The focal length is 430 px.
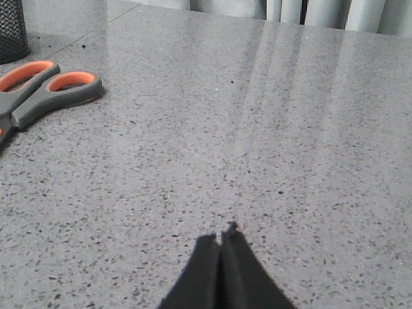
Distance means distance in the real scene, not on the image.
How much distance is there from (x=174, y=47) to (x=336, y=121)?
0.218 m

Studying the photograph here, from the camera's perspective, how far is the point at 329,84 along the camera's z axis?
41.6cm

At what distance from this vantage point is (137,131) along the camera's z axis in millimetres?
310

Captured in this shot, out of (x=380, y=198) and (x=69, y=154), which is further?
(x=69, y=154)

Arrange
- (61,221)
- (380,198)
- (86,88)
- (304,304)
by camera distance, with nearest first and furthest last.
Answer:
(304,304)
(61,221)
(380,198)
(86,88)

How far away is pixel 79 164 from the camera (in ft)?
0.884

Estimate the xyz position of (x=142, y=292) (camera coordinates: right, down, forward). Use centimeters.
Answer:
(-2.7, 5.9, 18.8)

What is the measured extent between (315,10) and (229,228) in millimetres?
483

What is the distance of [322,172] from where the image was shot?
27.8cm

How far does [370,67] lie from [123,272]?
1.233ft

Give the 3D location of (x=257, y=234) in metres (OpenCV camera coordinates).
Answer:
(0.027, 0.042, 0.223)

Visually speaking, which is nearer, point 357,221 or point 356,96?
point 357,221

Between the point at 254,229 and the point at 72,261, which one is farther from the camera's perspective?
the point at 254,229

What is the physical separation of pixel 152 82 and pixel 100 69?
2.23 inches

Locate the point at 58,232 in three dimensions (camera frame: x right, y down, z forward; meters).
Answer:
(-0.072, 0.039, 0.217)

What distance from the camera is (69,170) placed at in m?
0.264

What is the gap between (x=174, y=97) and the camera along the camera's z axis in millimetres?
366

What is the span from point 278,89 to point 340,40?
21.0 cm

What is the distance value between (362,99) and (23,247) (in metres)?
0.308

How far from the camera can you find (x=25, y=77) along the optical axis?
37.2 cm

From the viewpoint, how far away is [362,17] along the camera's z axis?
0.598m

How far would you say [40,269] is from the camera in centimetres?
19.7

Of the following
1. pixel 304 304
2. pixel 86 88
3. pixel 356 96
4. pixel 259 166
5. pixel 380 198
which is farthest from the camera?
pixel 356 96
